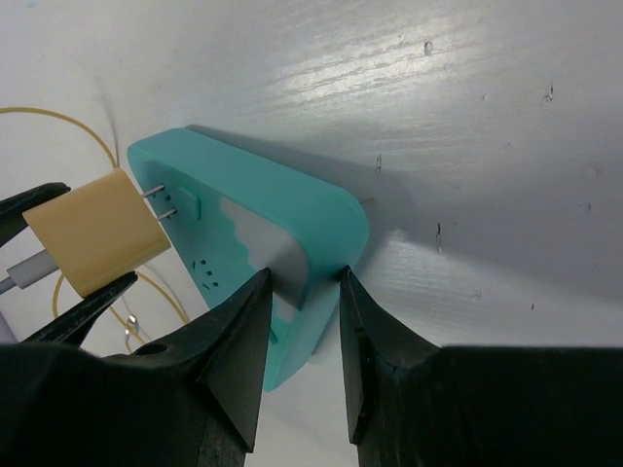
From where the picture was taken, pixel (424, 272) is about 16.1 centimeters away.
From where the picture was taken, pixel (604, 95) is about 10.6 centimeters away.
From where the picture was taken, pixel (105, 99) is about 23.9 centimeters away.
From where the picture was taken, pixel (61, 36) is about 23.8 centimeters away.
From where the picture was taken, pixel (561, 203) is about 12.3 centimeters away.
From where the picture was taken, pixel (374, 346) is about 7.5 centimeters away.
Pixel (464, 155) lies at roughly 13.3 centimeters from the camera.
The vector from pixel (464, 155) to pixel (61, 36) has a length of 25.6 centimeters.
